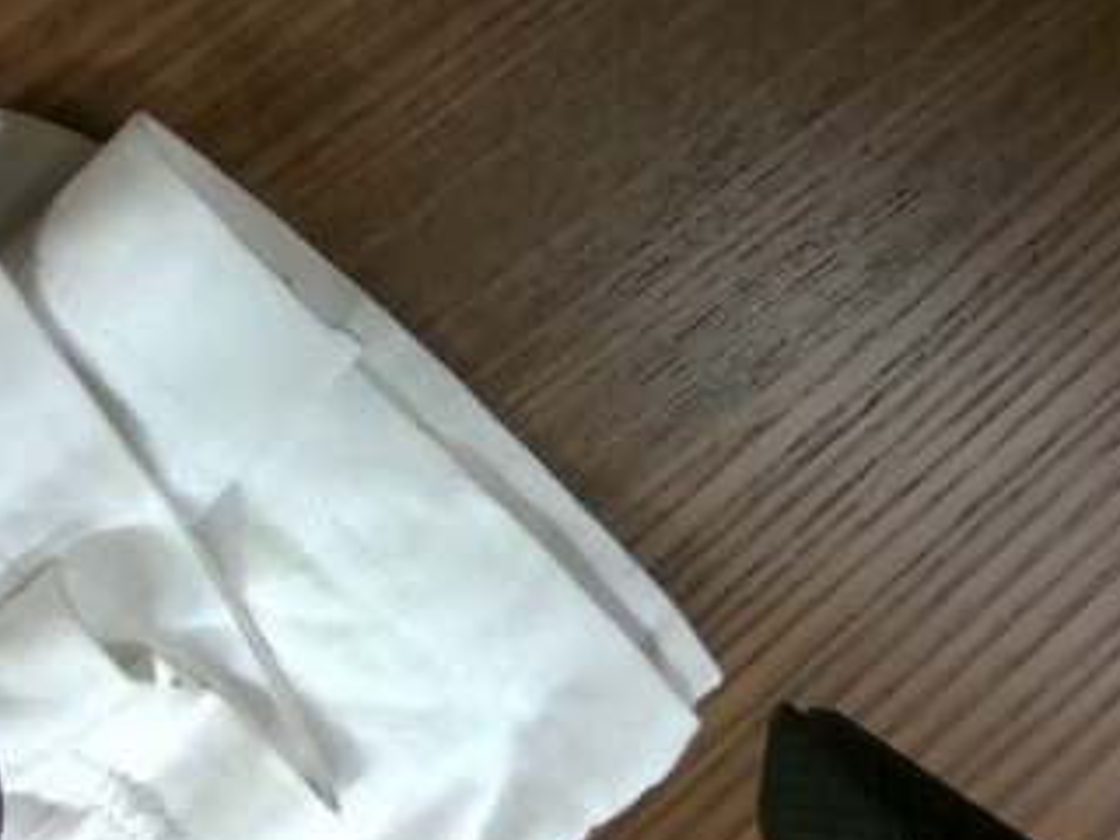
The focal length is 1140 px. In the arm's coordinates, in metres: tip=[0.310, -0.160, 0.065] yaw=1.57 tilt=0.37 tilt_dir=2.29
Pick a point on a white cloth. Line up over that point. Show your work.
White cloth: pixel (71, 379)
Going straight down, the gripper lands at: (264, 491)
Offset right in the picture ≈ -0.026 m
Offset up in the picture ≈ 0.021 m
Picture right, in the arm's axes = (cos(yaw), sin(yaw)) = (cos(1.57), sin(1.57)) = (0.001, 1.000)
Picture up, in the arm's axes = (-sin(yaw), cos(yaw)) = (-1.000, 0.001)
Move = offset right × picture right + offset up × picture up = -0.026 × (0.001, 1.000) + 0.021 × (-1.000, 0.001) = (-0.021, -0.026) m
Goal = tip + move = (0.310, -0.160) + (-0.021, -0.026) = (0.289, -0.186) m
Distance to move = √((-0.021)² + (-0.026)²) = 0.033 m
Lined up before moving (within 0.02 m)? 0.033 ≥ 0.02, so no
